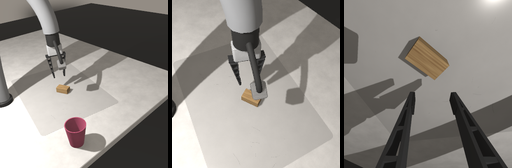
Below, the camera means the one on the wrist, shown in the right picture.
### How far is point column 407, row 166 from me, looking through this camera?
It's 18.1 inches away.

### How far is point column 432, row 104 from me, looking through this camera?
It's 9.1 inches away.

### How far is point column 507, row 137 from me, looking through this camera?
It's 12.0 inches away.

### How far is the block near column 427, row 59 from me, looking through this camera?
It's 5.7 inches away.

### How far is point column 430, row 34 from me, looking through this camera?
It's 5.9 inches away.

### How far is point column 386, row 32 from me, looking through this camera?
It's 5.8 inches away.

